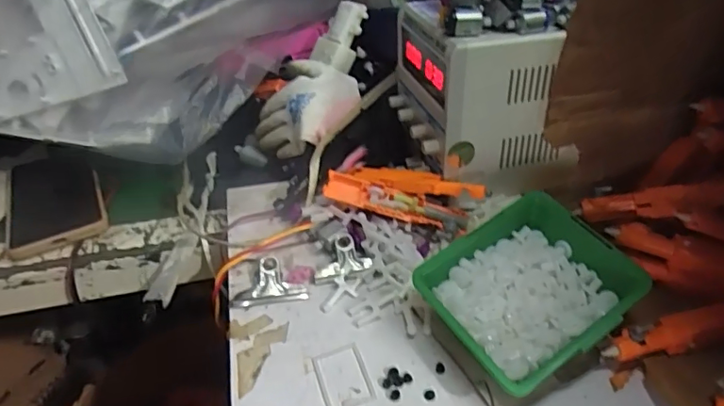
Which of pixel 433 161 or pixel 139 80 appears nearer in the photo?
pixel 433 161

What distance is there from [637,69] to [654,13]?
0.05m

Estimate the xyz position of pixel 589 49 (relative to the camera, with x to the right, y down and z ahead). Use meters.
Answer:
(0.155, -0.105, 0.349)

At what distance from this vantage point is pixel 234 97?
1.962 feet

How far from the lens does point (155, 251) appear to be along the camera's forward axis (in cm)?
48.6

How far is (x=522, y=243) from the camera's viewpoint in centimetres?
38.9

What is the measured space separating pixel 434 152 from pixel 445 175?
0.02m

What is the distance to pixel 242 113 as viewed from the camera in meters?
0.60

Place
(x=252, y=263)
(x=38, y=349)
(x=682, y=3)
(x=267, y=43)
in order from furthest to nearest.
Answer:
(x=38, y=349) → (x=267, y=43) → (x=252, y=263) → (x=682, y=3)

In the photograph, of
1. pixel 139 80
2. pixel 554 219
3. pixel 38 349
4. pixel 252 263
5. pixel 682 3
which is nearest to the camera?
pixel 682 3

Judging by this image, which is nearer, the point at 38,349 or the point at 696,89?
the point at 696,89

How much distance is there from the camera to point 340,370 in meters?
0.37

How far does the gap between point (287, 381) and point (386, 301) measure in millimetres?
89

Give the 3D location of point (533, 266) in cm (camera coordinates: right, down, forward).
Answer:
(12.4, 4.6, 37.8)

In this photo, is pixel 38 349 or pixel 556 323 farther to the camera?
pixel 38 349

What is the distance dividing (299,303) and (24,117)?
30.5cm

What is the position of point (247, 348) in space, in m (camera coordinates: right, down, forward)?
(-0.079, 0.101, 0.383)

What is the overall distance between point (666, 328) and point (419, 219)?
0.638 feet

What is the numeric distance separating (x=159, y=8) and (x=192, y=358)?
1.702 feet

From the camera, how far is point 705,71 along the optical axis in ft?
1.26

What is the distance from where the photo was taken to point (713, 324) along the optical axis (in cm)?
34.9

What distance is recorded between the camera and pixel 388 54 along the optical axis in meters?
0.61

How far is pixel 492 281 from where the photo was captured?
0.38 meters
